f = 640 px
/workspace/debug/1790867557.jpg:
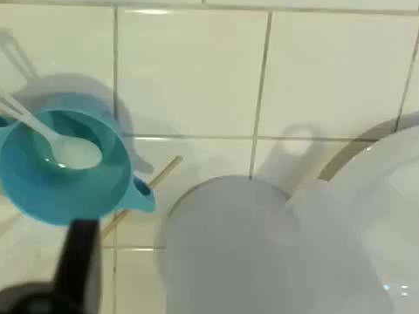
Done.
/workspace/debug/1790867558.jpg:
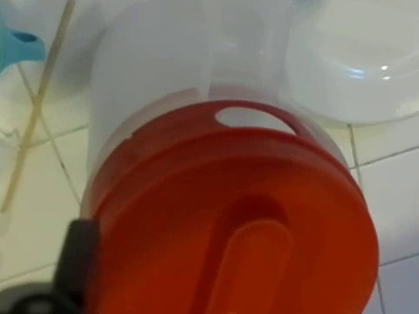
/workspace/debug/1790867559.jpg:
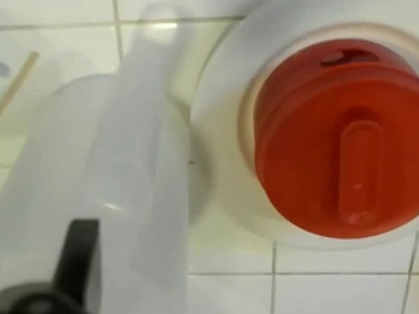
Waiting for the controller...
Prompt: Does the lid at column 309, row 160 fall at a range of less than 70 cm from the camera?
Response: yes

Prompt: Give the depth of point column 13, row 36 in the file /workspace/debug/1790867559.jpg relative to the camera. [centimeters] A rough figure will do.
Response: around 44 cm

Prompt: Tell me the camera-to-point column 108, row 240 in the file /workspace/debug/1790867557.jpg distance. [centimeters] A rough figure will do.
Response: around 56 cm

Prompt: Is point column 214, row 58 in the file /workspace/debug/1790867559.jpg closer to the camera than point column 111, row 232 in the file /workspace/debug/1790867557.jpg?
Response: yes

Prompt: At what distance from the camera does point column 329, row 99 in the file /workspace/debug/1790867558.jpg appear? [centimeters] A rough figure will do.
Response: around 49 cm

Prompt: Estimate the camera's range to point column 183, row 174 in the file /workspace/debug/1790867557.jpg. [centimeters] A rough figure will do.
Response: around 53 cm

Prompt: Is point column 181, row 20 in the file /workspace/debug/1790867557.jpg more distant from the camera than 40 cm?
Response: yes

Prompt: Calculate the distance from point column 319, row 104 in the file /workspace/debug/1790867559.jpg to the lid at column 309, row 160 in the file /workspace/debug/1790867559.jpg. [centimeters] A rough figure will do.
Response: around 4 cm

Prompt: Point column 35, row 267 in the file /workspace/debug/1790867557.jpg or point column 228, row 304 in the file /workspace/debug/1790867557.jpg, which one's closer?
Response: point column 228, row 304 in the file /workspace/debug/1790867557.jpg

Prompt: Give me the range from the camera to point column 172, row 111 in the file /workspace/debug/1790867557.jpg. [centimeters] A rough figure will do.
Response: around 51 cm

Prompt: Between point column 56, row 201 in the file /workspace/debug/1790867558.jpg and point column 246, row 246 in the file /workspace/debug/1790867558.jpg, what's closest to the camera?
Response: point column 246, row 246 in the file /workspace/debug/1790867558.jpg

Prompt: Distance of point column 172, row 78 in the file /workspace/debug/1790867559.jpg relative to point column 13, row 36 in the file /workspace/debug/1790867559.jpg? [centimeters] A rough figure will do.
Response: around 11 cm

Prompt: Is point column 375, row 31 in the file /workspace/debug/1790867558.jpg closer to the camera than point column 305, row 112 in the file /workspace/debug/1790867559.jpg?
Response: no

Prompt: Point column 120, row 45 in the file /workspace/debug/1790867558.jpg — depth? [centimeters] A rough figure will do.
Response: around 40 cm

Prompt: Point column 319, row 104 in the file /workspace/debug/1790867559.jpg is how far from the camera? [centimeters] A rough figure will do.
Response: around 37 cm

